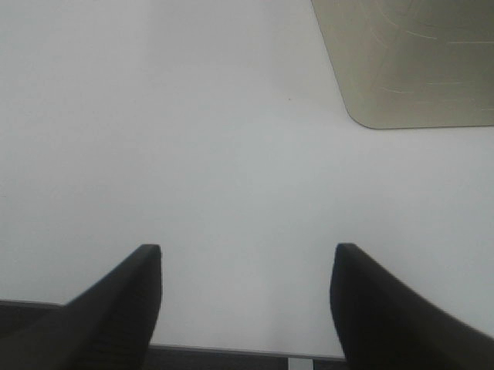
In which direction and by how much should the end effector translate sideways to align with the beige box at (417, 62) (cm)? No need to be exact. 16 right
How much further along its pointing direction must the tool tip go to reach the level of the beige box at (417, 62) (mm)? 252
